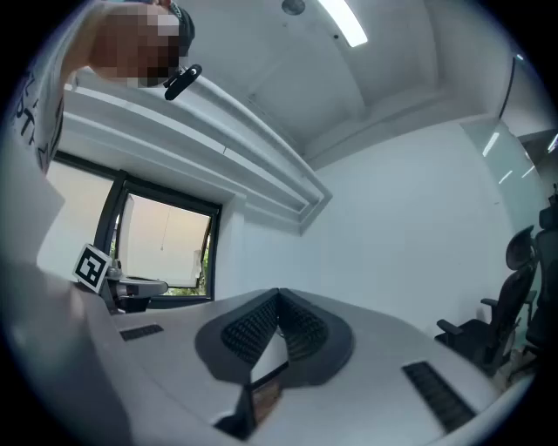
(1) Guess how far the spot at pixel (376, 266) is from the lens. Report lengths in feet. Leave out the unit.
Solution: 3.6
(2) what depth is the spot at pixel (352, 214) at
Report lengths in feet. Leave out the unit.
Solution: 4.6
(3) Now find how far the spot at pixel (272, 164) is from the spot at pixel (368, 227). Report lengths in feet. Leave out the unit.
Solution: 3.8
